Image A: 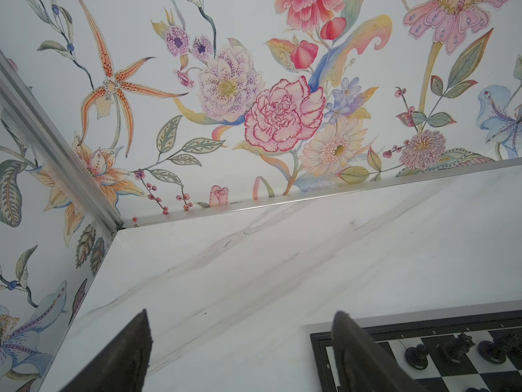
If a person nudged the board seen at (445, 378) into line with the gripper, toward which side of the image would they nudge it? left
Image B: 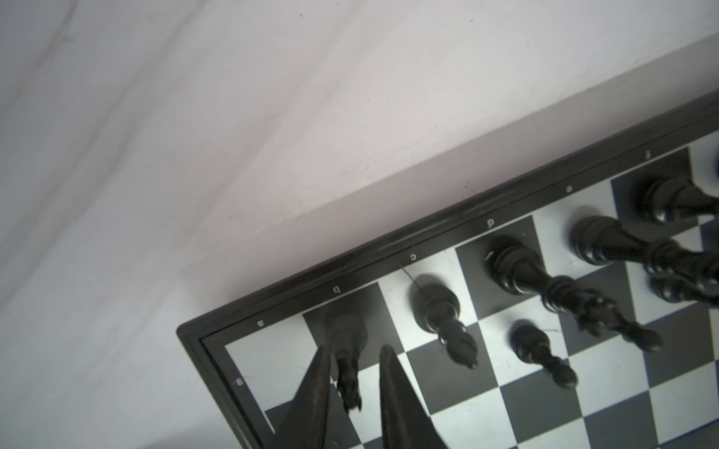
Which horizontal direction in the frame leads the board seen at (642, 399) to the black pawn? left
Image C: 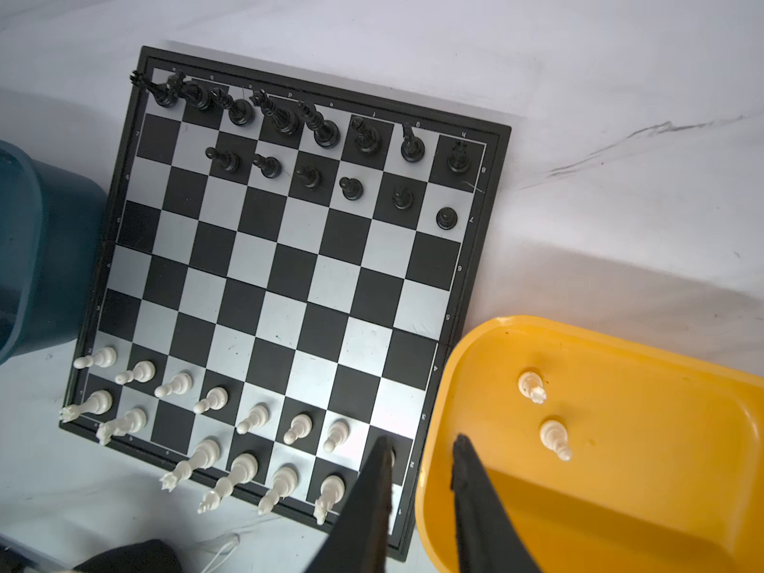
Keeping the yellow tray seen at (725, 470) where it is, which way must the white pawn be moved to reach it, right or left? right
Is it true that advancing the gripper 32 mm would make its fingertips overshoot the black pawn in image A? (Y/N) N
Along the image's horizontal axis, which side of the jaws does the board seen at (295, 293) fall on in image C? left
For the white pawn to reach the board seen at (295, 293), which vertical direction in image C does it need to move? up
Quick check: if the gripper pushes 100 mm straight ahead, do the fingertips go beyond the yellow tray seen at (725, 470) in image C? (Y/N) Y
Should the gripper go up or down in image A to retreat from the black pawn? up
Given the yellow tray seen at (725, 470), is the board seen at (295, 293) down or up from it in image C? up
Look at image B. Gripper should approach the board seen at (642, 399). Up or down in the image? down
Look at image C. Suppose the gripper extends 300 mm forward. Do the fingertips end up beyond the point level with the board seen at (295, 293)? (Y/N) Y
